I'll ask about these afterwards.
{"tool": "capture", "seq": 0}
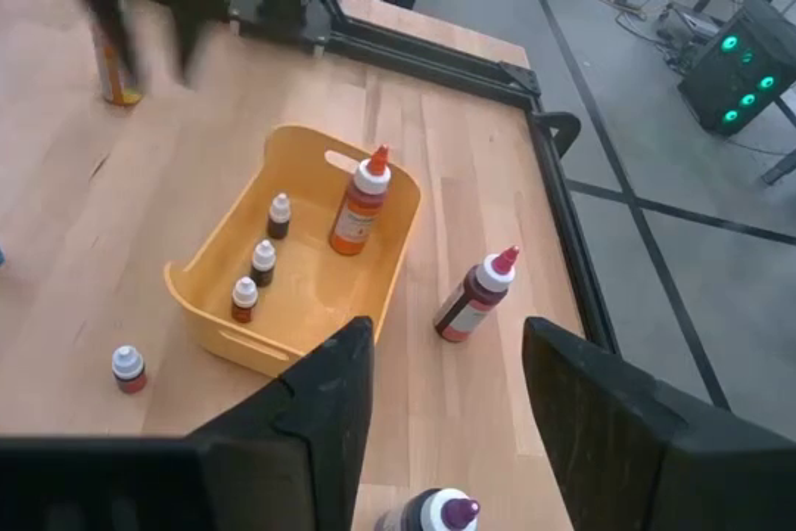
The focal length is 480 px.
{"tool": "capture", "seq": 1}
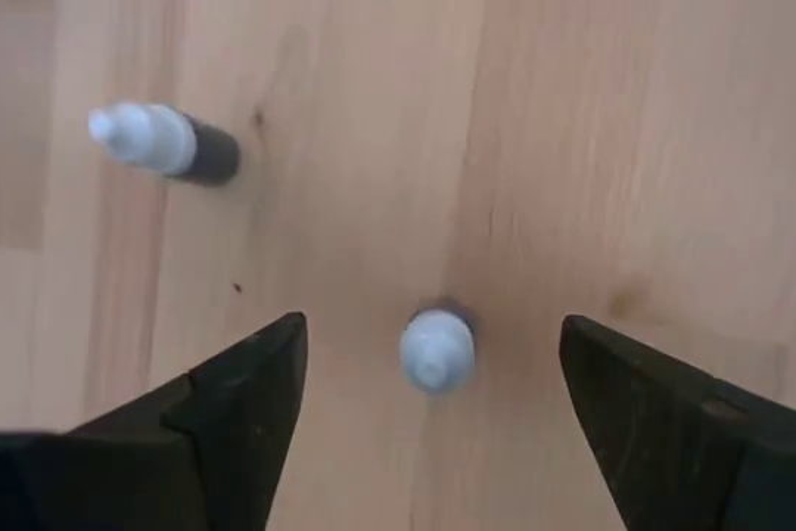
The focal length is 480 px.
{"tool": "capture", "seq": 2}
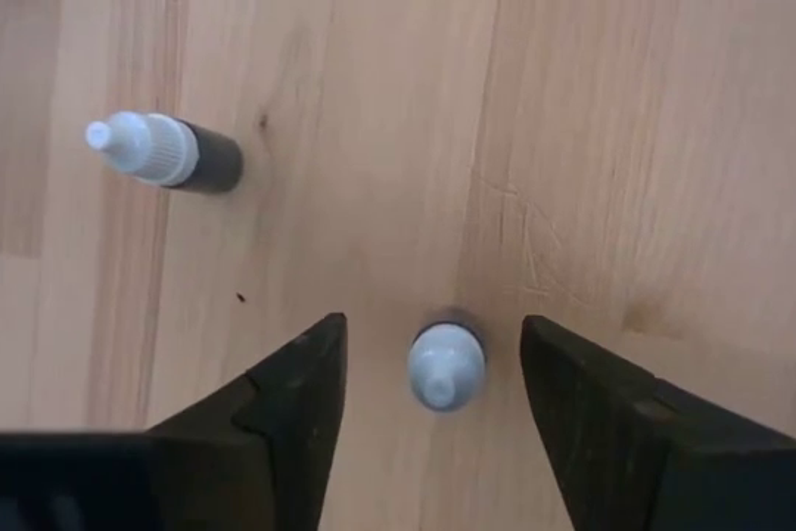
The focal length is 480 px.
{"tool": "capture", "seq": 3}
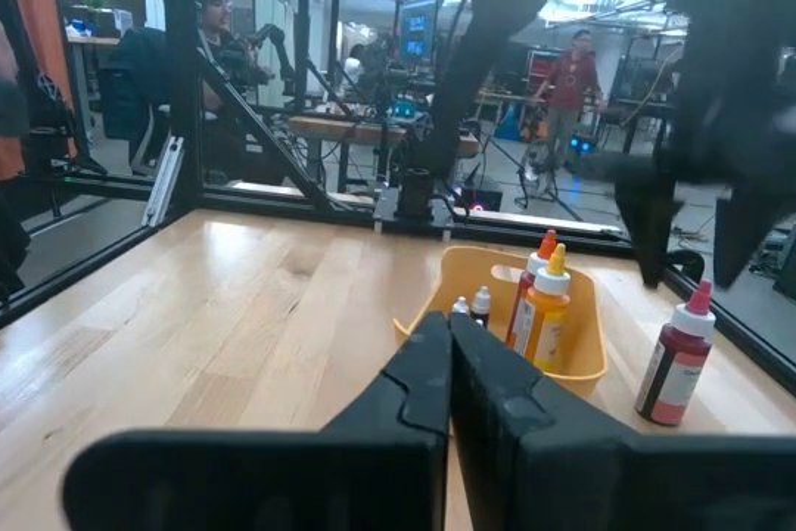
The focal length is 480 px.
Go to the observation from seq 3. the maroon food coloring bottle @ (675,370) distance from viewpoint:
14.3 inches
